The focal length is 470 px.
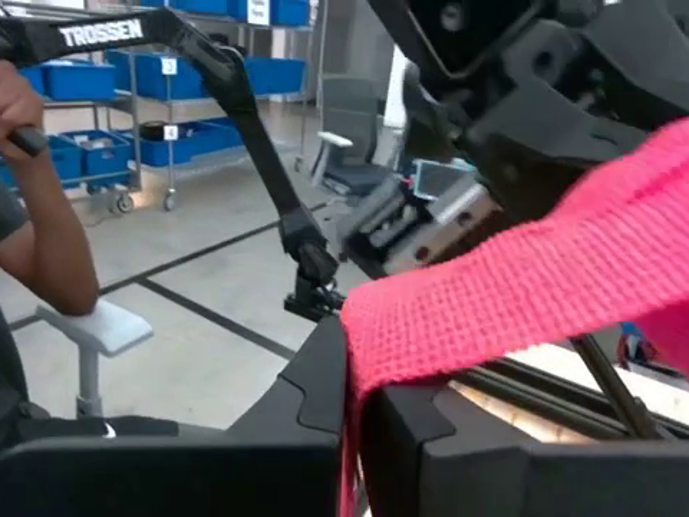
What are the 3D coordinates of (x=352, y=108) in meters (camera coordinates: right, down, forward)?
(0.045, -0.992, 3.090)

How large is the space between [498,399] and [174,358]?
1.643 meters

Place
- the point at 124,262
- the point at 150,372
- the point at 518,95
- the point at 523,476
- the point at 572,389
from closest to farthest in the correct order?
the point at 523,476 → the point at 518,95 → the point at 572,389 → the point at 150,372 → the point at 124,262

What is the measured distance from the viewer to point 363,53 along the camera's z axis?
16.236 ft

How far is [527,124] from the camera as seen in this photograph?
14.7cm

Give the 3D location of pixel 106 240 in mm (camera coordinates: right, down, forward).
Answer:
(-1558, -117, 2907)

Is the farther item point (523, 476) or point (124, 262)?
point (124, 262)

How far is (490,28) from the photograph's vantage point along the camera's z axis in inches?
6.47

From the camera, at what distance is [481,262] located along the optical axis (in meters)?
0.088

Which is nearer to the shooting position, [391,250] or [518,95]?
[518,95]

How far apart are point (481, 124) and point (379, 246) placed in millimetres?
56

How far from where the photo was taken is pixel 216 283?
257.9cm

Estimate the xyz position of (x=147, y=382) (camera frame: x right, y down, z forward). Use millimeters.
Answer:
(-791, 498, 1787)

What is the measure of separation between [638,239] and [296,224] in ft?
2.073

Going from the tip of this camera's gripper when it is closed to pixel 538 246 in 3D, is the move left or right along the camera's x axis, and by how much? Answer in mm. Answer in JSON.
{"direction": "right", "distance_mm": 34}

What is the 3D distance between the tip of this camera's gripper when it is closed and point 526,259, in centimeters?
4.4

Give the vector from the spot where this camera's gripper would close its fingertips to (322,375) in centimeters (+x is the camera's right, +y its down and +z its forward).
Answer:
(-0.5, 0.0, -3.4)

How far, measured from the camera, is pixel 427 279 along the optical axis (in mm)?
92

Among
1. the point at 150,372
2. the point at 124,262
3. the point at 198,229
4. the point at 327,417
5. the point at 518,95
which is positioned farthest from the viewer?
the point at 198,229

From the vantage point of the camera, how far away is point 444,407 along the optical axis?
0.223 feet

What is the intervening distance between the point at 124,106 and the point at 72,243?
3013 mm

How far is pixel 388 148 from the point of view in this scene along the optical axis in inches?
139.79

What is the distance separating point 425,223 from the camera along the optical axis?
0.181m

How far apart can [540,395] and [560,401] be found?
0.93 inches

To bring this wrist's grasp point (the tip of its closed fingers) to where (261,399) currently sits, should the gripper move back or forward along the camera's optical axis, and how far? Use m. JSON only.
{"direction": "back", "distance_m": 0.043}

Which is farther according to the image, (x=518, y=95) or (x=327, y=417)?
(x=518, y=95)

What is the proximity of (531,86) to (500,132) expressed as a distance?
0.059ft
